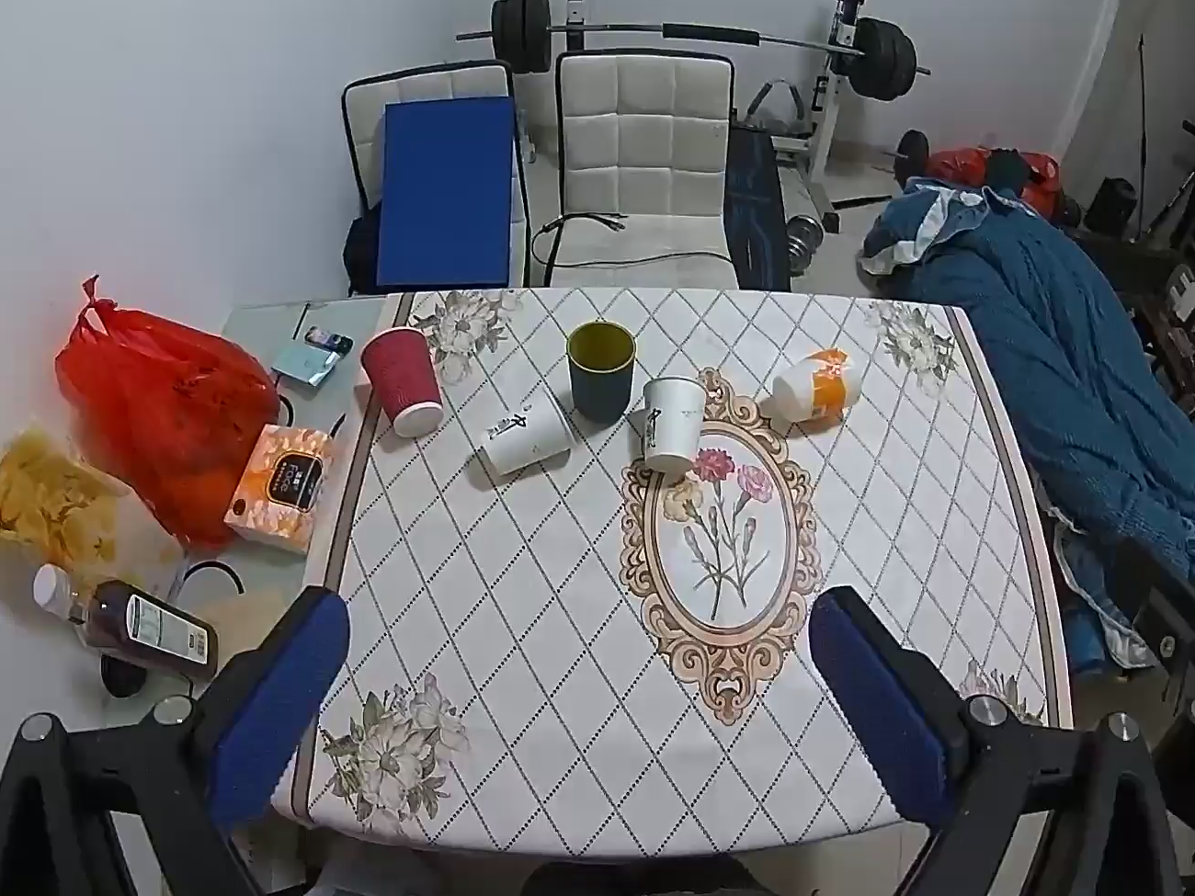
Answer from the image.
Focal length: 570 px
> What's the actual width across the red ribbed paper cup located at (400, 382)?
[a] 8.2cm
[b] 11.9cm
a
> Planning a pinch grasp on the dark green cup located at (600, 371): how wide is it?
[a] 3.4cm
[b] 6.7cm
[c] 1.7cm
b
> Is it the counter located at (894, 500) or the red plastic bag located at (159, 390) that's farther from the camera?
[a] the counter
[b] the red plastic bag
a
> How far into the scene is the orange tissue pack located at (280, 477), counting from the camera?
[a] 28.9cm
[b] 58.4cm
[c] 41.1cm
b
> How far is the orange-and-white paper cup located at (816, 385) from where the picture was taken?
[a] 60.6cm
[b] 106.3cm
a
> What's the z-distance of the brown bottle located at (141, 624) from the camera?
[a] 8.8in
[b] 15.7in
b
